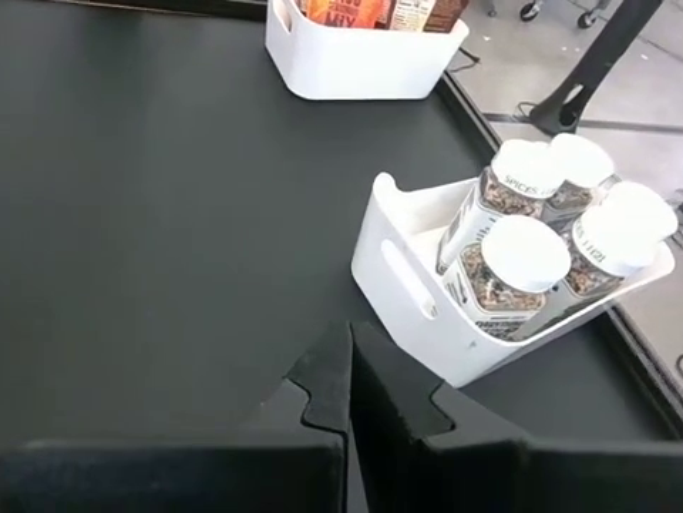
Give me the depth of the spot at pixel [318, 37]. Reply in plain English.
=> Maybe 43.5 cm.
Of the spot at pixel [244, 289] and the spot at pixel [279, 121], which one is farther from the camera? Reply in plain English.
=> The spot at pixel [279, 121], it's more distant.
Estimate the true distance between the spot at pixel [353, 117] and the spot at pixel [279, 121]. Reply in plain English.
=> Somewhere around 8.6 cm.
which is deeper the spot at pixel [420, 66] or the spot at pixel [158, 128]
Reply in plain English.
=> The spot at pixel [420, 66] is more distant.
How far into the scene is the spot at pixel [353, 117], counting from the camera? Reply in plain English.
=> Looks like 49.3 cm.
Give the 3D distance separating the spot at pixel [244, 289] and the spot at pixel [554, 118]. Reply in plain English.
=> I get 231.9 cm.
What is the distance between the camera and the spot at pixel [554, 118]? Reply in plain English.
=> Somewhere near 226.2 cm.
